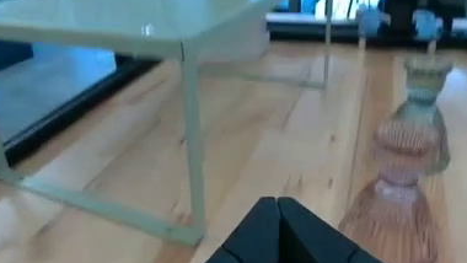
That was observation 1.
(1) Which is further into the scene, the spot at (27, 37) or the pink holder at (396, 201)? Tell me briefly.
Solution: It's the spot at (27, 37).
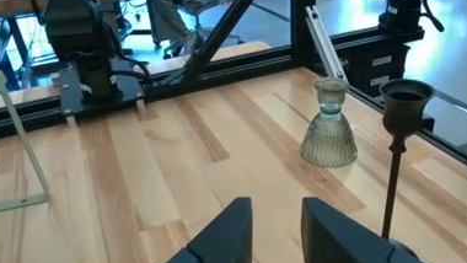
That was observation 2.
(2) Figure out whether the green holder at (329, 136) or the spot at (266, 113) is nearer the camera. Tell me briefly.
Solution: That would be the green holder at (329, 136).
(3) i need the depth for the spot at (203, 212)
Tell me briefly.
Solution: The camera is 0.421 m from the spot at (203, 212).
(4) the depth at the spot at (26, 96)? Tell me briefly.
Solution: The spot at (26, 96) sits about 0.696 m away.
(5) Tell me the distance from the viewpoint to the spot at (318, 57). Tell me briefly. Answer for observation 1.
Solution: Looks like 0.655 m.
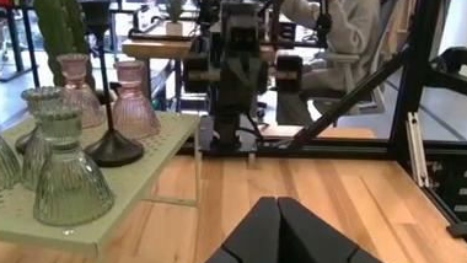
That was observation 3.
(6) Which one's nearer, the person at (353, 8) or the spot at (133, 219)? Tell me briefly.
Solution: Should be the spot at (133, 219).
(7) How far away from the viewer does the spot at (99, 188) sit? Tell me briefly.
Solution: 0.360 m from the camera.
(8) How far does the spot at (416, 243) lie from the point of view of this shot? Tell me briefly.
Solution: The spot at (416, 243) sits about 0.570 m away.
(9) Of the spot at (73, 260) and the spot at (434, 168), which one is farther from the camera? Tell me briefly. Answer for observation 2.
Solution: The spot at (434, 168) is more distant.
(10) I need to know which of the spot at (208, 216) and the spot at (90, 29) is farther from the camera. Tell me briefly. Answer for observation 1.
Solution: It would be the spot at (208, 216).
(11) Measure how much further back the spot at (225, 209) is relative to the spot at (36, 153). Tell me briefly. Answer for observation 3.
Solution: By about 0.262 m.
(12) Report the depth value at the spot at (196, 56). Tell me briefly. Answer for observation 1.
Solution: 0.241 m.
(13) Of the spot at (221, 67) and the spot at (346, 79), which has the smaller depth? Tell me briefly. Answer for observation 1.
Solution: The spot at (346, 79).
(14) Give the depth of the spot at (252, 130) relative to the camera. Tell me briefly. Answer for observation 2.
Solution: Maybe 0.560 m.
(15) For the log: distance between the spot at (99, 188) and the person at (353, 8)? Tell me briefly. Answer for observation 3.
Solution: Around 2.054 m.
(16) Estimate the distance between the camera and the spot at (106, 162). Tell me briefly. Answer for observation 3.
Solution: I'd say 0.440 m.
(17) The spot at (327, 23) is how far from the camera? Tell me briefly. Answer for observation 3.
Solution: About 2.116 m.
